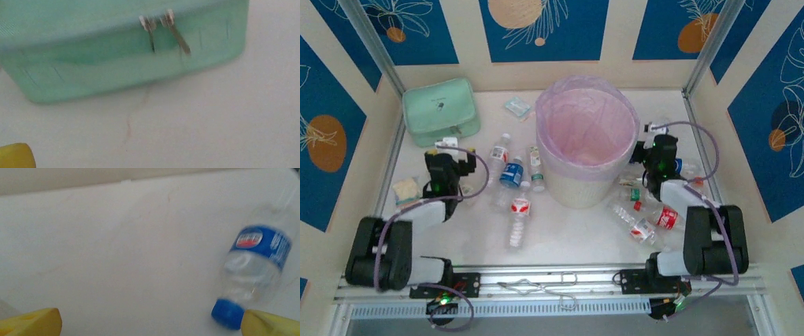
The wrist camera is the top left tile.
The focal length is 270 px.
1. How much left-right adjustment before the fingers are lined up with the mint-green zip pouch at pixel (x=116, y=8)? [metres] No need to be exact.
left by 0.04 metres
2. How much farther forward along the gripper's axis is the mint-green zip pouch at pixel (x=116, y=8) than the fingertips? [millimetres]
roughly 151 millimetres
